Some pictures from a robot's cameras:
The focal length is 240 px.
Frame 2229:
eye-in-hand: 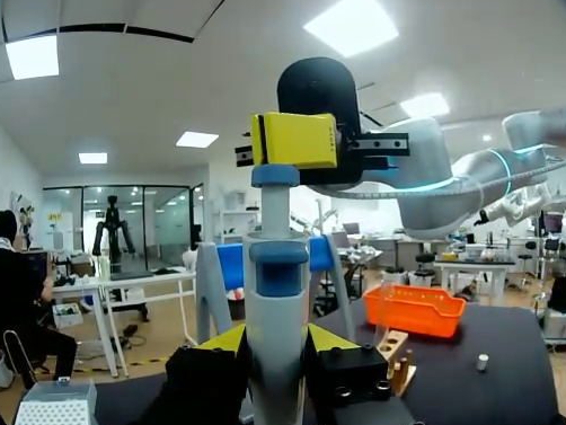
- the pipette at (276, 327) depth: 9 cm
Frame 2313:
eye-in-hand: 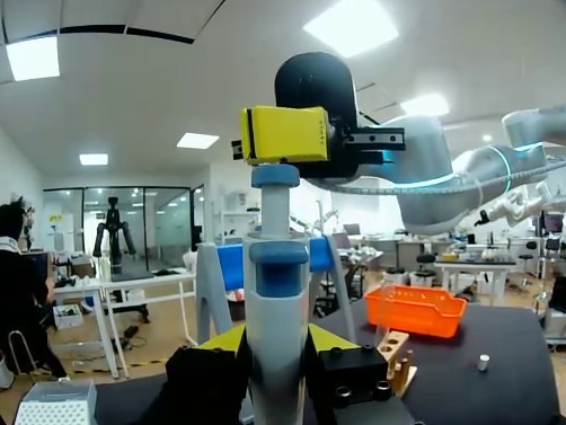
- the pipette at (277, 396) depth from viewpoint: 8 cm
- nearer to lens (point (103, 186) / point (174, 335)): point (174, 335)
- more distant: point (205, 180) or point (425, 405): point (205, 180)
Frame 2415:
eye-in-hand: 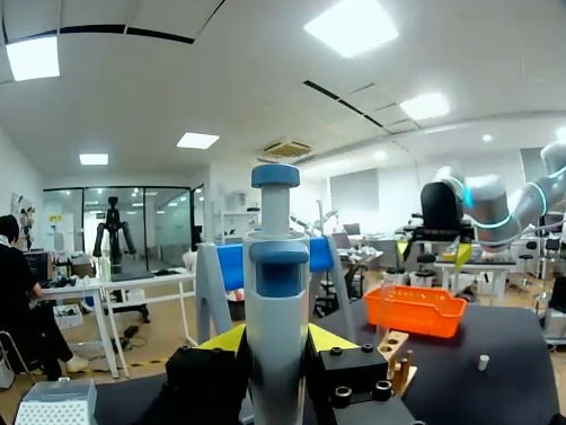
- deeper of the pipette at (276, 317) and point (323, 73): point (323, 73)
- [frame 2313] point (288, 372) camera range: 8 cm
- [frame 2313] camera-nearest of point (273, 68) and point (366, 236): point (273, 68)
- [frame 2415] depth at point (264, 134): 380 cm
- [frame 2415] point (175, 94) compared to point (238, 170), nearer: point (175, 94)
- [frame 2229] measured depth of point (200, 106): 270 cm
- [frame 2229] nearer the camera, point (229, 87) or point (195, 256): point (195, 256)
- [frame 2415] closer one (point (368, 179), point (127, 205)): point (127, 205)
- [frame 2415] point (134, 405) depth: 24 cm
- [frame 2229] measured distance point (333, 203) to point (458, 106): 411 cm
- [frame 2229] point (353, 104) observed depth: 17 cm
